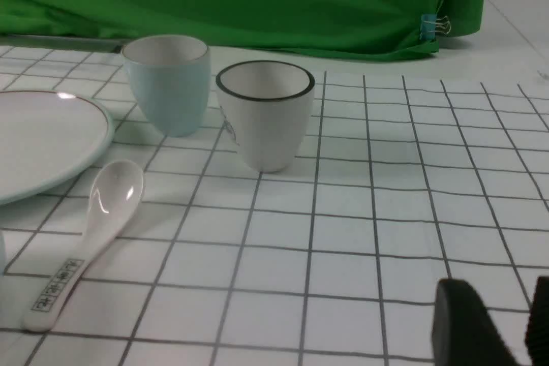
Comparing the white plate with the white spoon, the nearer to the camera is the white spoon.
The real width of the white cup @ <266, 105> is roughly 6.6 centimetres.
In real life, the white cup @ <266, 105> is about 9.3 centimetres long.
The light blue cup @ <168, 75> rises 7.5 centimetres from the work surface.
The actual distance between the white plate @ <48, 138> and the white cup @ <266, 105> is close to 21.5 centimetres.
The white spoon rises 2.7 centimetres from the work surface.
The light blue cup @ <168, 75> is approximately 6.4 centimetres in width.
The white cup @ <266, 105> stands 7.7 centimetres high.
